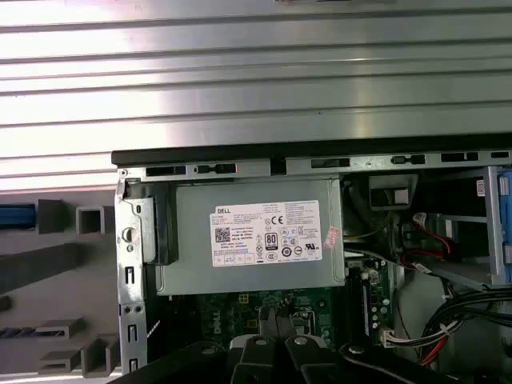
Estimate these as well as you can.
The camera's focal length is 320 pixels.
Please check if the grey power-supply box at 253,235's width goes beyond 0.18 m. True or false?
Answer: false
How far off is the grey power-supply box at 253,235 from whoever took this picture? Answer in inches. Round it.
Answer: 9 in from the camera.
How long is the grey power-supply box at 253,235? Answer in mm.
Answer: Somewhere around 114 mm.
